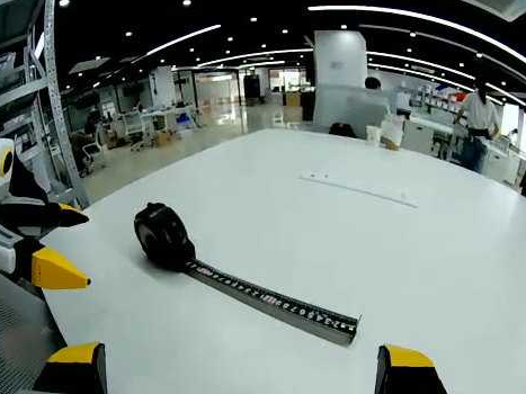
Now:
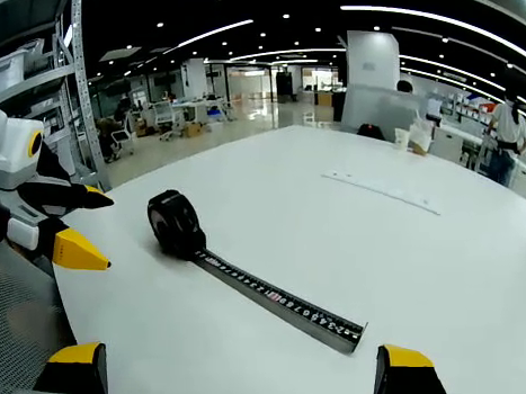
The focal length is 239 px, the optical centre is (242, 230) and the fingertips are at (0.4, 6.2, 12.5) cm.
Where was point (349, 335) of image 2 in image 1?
[345, 328]
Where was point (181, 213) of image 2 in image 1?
[170, 226]
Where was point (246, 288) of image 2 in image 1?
[240, 294]
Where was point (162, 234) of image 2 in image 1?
[151, 248]
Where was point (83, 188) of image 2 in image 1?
[58, 206]
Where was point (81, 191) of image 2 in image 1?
[56, 210]
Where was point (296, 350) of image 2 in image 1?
[294, 348]
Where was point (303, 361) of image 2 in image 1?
[304, 358]
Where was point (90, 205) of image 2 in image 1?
[66, 223]
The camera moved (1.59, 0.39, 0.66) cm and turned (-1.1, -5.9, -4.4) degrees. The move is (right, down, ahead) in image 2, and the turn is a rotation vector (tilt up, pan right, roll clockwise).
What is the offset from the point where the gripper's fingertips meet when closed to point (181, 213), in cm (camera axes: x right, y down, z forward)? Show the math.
In image 1: (170, 226)
Lens distortion: too large to triangulate
Depth by eye ≈ 29.8 cm
Right of the camera = (x − centre x) × depth / focal length = (181 − 242) × 29.8 / 239 = -7.6 cm
Down from the camera = (y − centre y) × depth / focal length = (213 − 230) × 29.8 / 239 = -2.1 cm
Offset = (right, down, depth) − fingertips = (-7.6, -2.1, 29.8) − (0.4, 6.2, 12.5) = (-8.0, -8.3, 17.3) cm
Would closing now pinch that exact spot? no
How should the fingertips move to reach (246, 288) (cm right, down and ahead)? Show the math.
In image 1: (240, 294)
Lens distortion: small
Without the rotation = (240, 294) rotated by (1.1, 5.9, 4.4) degrees = (260, 290)
Parallax in x = 260 − 246 = 14 px
Pixels from centre = 260 − 242 = 18 px
Depth = (focal length × move right − pixels from centre × move ahead) / parallax = (239 × 1.59 − 18 × 0.66) / 14 = (380.01 − 11.88) / 14 = 368.13 / 14 = 26.3 cm
Right of the camera = (x − centre x) × depth / focal length = (246 − 242) × 26.3 / 239 = 0.4 cm
Down from the camera = (y − centre y) × depth / focal length = (288 − 230) × 26.3 / 239 = 6.4 cm
Offset = (right, down, depth) − fingertips = (0.4, 6.4, 26.3) − (0.4, 6.2, 12.5) = (0.0, 0.2, 13.8) cm
Would closing now pinch that exact spot? no
